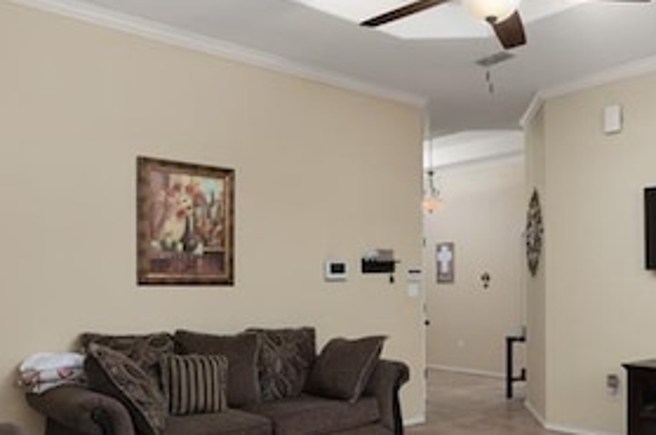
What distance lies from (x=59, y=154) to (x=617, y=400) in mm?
4253

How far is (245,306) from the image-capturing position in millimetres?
4851

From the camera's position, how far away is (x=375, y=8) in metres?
4.54

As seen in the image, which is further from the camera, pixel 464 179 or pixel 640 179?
pixel 464 179

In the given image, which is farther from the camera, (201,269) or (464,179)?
(464,179)

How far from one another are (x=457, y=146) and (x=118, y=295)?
19.2ft

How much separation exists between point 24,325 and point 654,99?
4500 millimetres

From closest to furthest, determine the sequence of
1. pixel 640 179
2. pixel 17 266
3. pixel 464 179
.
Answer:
1. pixel 17 266
2. pixel 640 179
3. pixel 464 179

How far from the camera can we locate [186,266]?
15.1 ft

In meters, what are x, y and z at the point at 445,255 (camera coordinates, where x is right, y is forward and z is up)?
(1.71, 9.40, -0.56)

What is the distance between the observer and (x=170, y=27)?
15.1ft

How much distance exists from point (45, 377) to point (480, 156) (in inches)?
259

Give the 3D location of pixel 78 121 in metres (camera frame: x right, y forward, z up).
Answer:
(-1.47, 4.27, 0.55)

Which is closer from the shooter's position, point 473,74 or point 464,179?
point 473,74

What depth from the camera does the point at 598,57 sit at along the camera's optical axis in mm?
4910

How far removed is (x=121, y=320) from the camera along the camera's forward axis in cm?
430

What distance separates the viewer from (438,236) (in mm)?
9580

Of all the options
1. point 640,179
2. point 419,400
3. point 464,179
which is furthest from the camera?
point 464,179

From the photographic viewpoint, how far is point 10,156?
4033 mm

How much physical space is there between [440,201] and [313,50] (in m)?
4.21

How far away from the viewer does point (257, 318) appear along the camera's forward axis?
16.1 feet

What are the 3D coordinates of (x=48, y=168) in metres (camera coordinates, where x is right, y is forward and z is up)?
(-1.61, 4.14, 0.26)

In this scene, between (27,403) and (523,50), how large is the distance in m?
3.95
